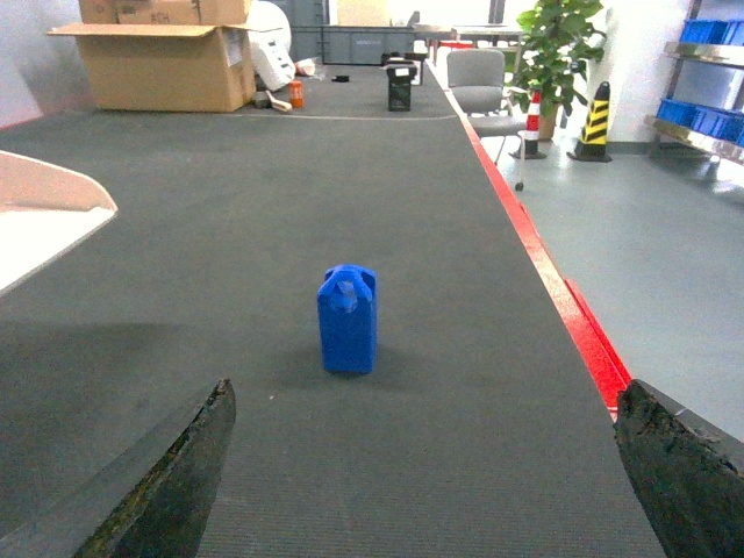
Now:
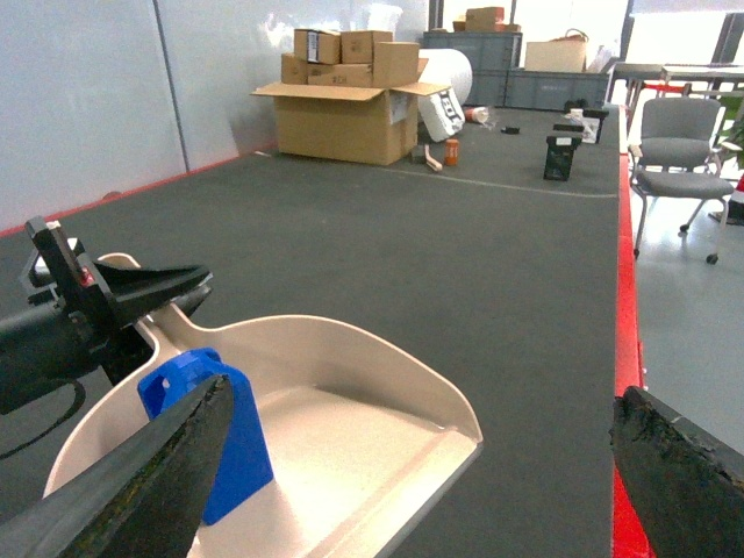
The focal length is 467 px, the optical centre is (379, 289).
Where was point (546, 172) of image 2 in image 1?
[391, 104]
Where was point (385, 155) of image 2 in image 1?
[228, 100]
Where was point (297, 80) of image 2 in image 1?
[103, 20]
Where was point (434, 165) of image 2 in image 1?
[282, 106]
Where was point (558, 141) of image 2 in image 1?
[397, 72]
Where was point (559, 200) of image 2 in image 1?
[410, 123]
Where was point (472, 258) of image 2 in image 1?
[355, 170]
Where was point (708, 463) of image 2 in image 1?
on the gripper
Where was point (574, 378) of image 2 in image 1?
[482, 234]
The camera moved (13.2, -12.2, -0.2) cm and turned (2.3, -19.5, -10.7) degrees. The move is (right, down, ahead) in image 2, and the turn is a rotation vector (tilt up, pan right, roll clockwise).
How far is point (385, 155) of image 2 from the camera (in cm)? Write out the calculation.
Match in image 1: (228, 100)
Lens distortion: small
Without the rotation = (228, 100) rotated by (-2.3, 19.5, 10.7) degrees = (426, 119)
Parallax in x = 426 − 385 = 41 px
Pixels from centre = 426 − 379 = 47 px
Depth = (focal length × move right − pixels from centre × move ahead) / parallax = (467 × 13.2 − 47 × (-0.2)) / 41 = (6164.4 − (-9.4)) / 41 = 6173.8 / 41 = 150.6 cm
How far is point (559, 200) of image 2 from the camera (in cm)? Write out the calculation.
Match in image 1: (410, 123)
Lens distortion: small
Without the rotation = (410, 123) rotated by (-2.3, 19.5, 10.7) degrees = (610, 154)
Parallax in x = 610 − 559 = 51 px
Pixels from centre = 610 − 379 = 231 px
Depth = (focal length × move right − pixels from centre × move ahead) / parallax = (467 × 13.2 − 231 × (-0.2)) / 51 = (6164.4 − (-46.2)) / 51 = 6210.6 / 51 = 121.8 cm
